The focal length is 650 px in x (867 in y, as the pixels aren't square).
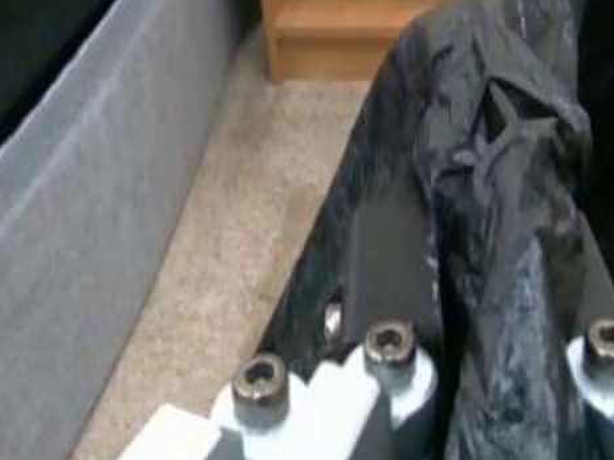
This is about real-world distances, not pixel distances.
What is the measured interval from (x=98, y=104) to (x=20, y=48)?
69 millimetres

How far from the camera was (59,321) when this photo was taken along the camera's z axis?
0.558 metres

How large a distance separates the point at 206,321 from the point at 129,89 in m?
0.186

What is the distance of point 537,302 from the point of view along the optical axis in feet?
0.295

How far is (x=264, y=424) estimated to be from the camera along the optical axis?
0.091m

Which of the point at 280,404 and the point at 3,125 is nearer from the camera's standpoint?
the point at 280,404

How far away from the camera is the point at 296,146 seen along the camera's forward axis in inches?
32.75

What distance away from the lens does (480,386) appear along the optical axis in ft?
0.288

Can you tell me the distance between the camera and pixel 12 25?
0.556m

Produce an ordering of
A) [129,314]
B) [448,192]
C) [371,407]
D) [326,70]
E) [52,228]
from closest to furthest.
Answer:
[371,407]
[448,192]
[52,228]
[129,314]
[326,70]

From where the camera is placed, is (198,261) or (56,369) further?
(198,261)

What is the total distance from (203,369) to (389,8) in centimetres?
47.8

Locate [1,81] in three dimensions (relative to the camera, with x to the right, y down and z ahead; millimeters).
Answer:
(-240, -90, 548)

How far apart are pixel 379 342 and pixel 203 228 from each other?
2.216 feet

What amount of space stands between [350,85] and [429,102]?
0.788 meters

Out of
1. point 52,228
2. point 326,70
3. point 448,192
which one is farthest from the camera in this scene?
point 326,70

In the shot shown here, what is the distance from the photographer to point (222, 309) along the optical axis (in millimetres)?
673

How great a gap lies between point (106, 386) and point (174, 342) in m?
0.066

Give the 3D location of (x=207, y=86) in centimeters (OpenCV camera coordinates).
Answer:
(-12.5, -14.1, 86.1)

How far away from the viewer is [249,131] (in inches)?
34.15

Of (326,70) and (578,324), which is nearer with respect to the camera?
(578,324)

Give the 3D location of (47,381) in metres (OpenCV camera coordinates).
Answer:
(-0.203, 0.089, 0.548)

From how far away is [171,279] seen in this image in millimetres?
712
